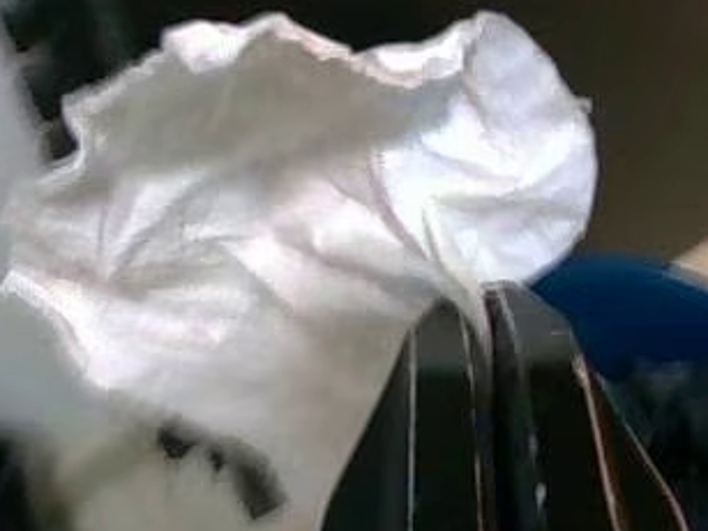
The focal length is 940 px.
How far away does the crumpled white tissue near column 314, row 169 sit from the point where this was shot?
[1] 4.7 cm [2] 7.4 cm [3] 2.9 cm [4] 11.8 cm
[4]
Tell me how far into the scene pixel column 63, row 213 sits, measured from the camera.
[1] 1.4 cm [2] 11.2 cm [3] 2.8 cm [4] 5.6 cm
[2]
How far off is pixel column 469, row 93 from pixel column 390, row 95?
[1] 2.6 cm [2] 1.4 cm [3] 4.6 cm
[2]
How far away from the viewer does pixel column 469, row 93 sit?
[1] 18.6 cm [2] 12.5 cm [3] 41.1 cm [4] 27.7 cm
[2]
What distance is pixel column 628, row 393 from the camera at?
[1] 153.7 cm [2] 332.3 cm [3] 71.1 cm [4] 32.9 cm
[3]
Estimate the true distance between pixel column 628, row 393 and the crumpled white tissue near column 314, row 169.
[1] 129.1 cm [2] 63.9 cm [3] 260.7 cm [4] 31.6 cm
[2]
